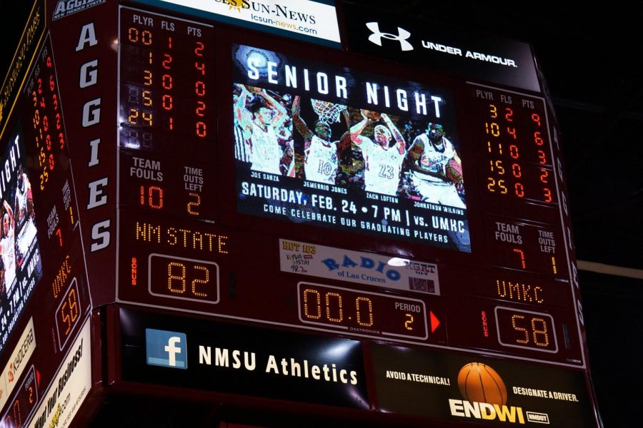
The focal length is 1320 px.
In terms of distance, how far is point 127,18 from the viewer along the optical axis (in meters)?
8.17

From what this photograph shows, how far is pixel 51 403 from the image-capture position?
7.66 m

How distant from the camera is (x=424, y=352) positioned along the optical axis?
793 cm

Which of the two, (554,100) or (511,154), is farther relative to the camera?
(554,100)

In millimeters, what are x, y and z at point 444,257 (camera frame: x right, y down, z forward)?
(776, 277, 8289)

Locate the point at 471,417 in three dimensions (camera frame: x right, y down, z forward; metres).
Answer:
(0.89, 1.21, 7.83)

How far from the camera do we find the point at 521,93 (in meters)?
9.45

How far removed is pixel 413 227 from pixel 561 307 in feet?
3.70

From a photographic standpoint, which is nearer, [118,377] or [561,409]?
[118,377]

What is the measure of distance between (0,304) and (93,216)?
202 centimetres

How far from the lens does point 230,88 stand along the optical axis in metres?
8.19

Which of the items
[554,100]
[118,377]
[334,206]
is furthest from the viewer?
[554,100]

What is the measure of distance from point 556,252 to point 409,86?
1.50 meters

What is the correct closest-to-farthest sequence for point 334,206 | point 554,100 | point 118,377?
point 118,377, point 334,206, point 554,100

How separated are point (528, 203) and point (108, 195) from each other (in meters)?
2.94

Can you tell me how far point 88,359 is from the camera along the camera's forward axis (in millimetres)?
6969

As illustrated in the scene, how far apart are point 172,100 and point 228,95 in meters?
0.40

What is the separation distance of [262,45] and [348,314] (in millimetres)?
1943

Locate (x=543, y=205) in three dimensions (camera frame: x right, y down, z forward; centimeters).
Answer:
(150, -6, 888)

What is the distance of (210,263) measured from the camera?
7520 millimetres

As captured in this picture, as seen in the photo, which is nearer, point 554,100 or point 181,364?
point 181,364

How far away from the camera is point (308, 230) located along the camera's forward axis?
7.93 metres

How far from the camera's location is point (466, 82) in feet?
30.4
